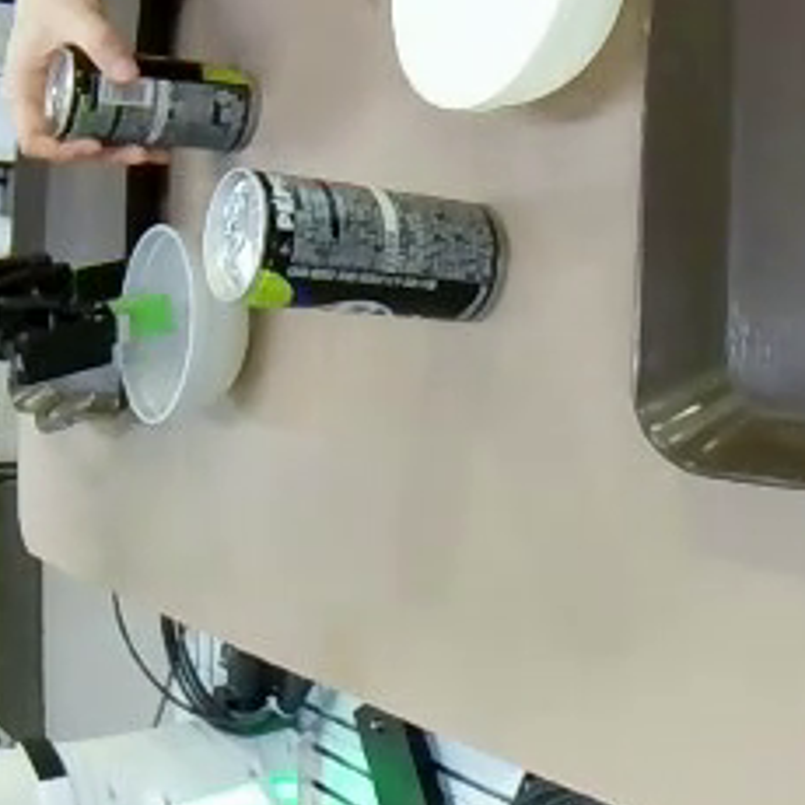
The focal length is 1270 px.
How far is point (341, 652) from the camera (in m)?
0.633
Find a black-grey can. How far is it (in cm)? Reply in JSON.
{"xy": [292, 243], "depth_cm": 45.3}
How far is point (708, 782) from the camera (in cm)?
43.8
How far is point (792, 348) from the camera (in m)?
0.400
